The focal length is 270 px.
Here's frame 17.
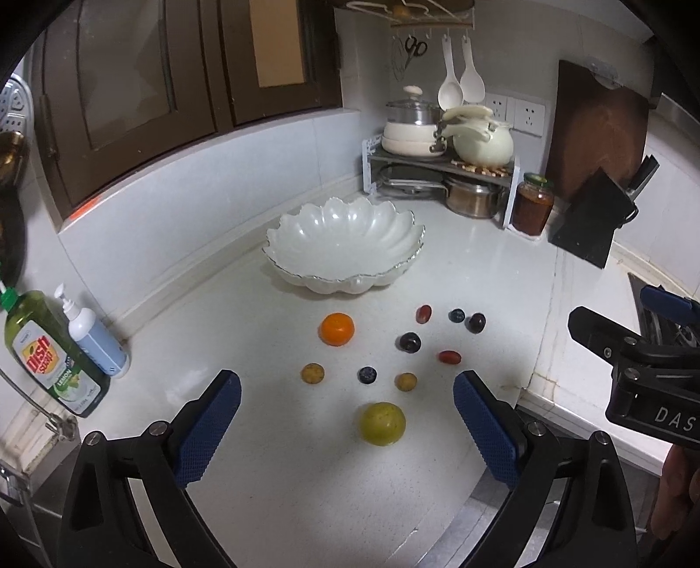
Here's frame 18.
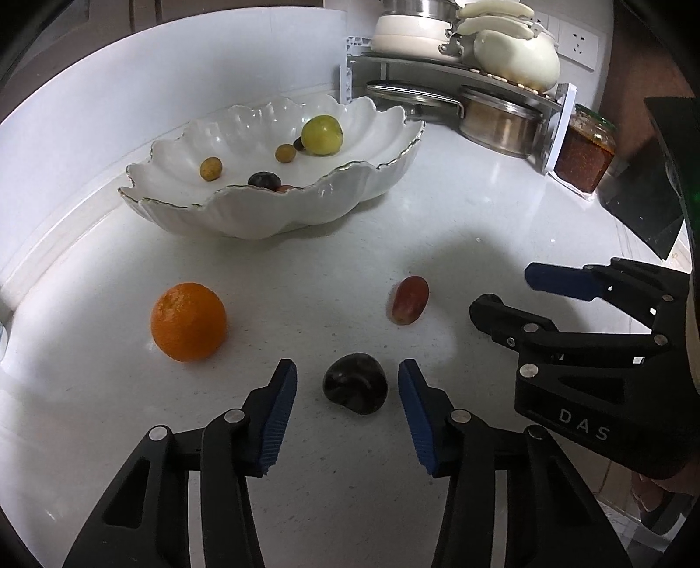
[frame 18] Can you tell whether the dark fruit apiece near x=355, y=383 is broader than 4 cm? No.
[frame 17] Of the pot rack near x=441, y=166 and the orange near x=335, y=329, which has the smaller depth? The orange.
